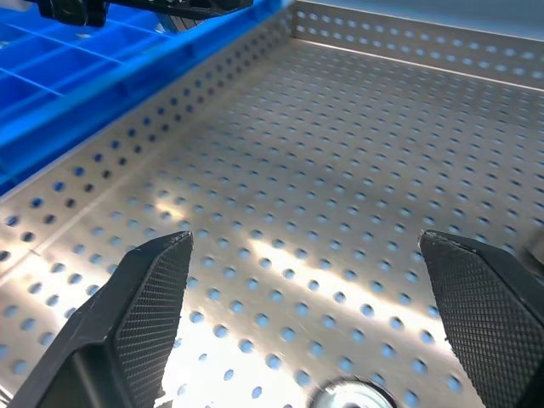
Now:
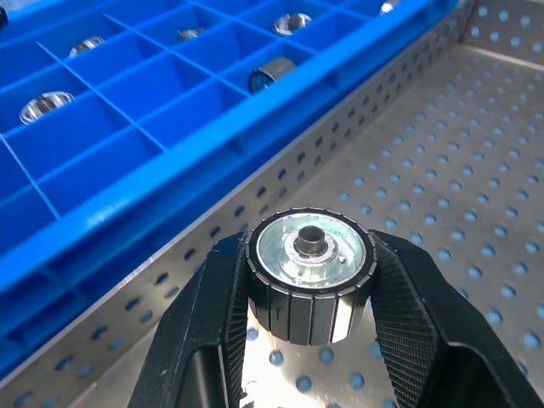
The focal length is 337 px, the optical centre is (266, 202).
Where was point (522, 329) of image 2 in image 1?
[312, 179]
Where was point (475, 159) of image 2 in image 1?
[292, 99]
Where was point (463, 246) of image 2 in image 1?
[280, 144]
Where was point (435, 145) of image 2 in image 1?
[266, 95]
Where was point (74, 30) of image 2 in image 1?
out of view
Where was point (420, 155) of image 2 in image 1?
[256, 101]
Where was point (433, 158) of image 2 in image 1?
[265, 102]
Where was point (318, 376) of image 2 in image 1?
[184, 223]
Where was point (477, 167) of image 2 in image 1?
[293, 104]
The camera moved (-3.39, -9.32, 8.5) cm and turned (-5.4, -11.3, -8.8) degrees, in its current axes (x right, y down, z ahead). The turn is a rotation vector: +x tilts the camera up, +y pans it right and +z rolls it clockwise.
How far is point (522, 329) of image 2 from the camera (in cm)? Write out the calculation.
Same point in image 1: (312, 179)
Lens distortion: small
Corrected for the turn = (312, 179) rotated by (5.4, 11.3, 8.8) degrees = (389, 158)
Parallax in y = 158 - 329 = -171 px
Pixels from centre = 158 - 202 = -44 px
Depth = (focal length * move down - pixels from centre * move ahead) / parallax = (337 * (-9.32) - (-44) * 8.5) / (-171) = (-3140.84 - (-374)) / (-171) = -2766.84 / (-171) = 16.2 cm
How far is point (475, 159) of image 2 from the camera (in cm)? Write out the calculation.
Same point in image 1: (292, 99)
Lens distortion: small
Corrected for the turn = (292, 99) rotated by (5.4, 11.3, 8.8) degrees = (382, 69)
Parallax in x = 382 - 475 = -93 px
Pixels from centre = 382 - 266 = 116 px
Depth = (focal length * move right - pixels from centre * move ahead) / parallax = (337 * (-3.39) - 116 * 8.5) / (-93) = (-1142.43 - 986) / (-93) = -2128.43 / (-93) = 22.9 cm
